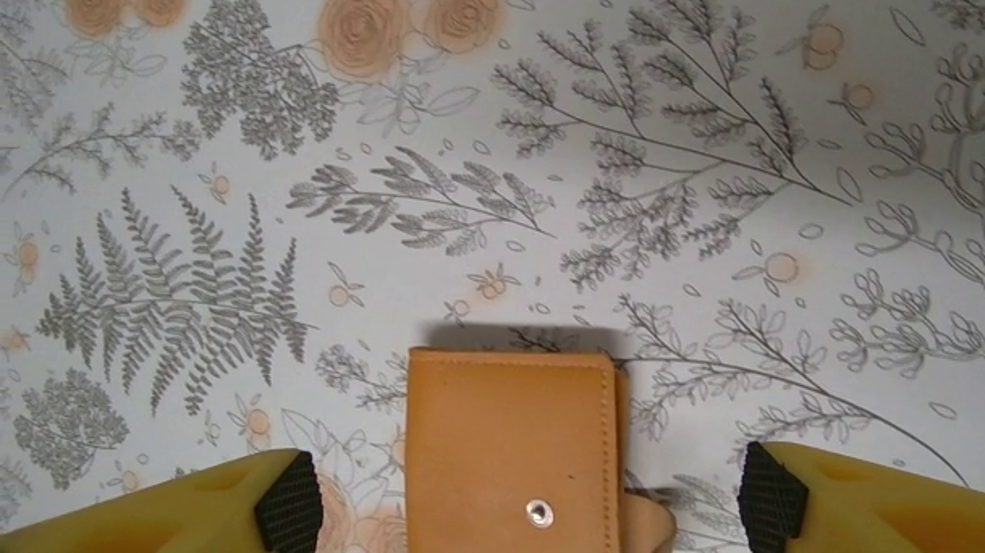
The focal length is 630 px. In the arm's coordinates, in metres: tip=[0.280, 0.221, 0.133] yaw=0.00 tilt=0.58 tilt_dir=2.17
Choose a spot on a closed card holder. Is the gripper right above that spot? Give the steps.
Closed card holder: at (510, 485)
Spot straight below the gripper: (654, 352)
Gap right in the picture ≈ -0.046 m
Gap up in the picture ≈ -0.044 m
Picture right, in the arm's axes = (cos(yaw), sin(yaw)) = (cos(0.00), sin(0.00)) = (1.000, 0.000)
Picture up, in the arm's axes = (-sin(yaw), cos(yaw)) = (0.000, 1.000)
Move = gap right * picture right + gap up * picture up = -0.046 * (1.000, 0.000) + (-0.044) * (0.000, 1.000) = (-0.046, -0.044) m
Goal = tip + move = (0.280, 0.221) + (-0.046, -0.044) = (0.234, 0.177) m
Distance to move = sqrt((-0.046)^2 + (-0.044)^2) = 0.064 m
Lined up (within 0.02 m)? 0.064 >= 0.02, so no
